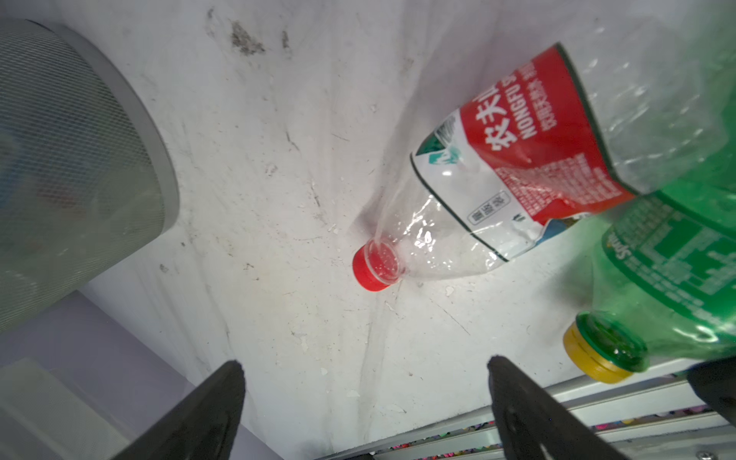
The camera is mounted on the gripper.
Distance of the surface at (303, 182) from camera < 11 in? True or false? true
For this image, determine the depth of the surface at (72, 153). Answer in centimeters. That's 19.5 cm.
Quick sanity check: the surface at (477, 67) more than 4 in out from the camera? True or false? true
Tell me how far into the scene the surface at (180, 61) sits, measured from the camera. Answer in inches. 7.9 in, roughly.
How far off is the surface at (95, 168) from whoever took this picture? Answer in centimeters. Around 20.8 cm.
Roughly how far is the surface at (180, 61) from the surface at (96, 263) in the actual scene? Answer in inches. That's roughly 7.4 in.
